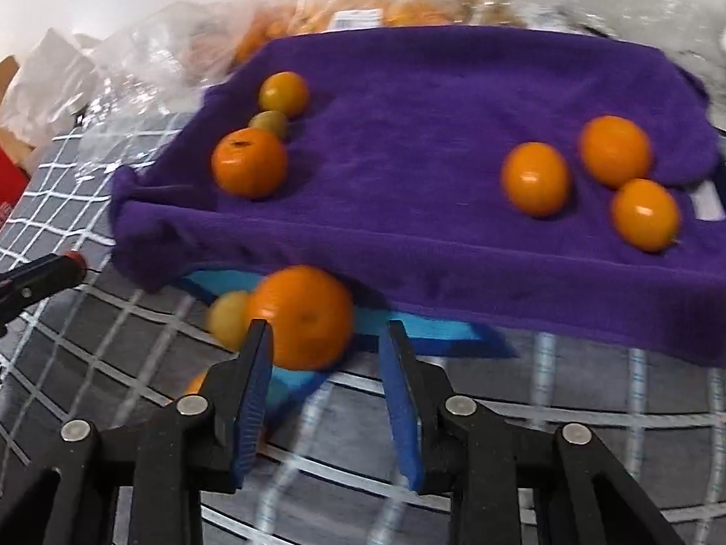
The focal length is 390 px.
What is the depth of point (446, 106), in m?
0.24
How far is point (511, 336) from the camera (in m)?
0.14
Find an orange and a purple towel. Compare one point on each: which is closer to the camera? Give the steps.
Orange: at (305, 308), depth: about 13.8 cm
Purple towel: at (390, 198), depth: about 20.0 cm
Depths: 13.8 < 20.0
Answer: orange
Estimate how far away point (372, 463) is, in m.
0.12
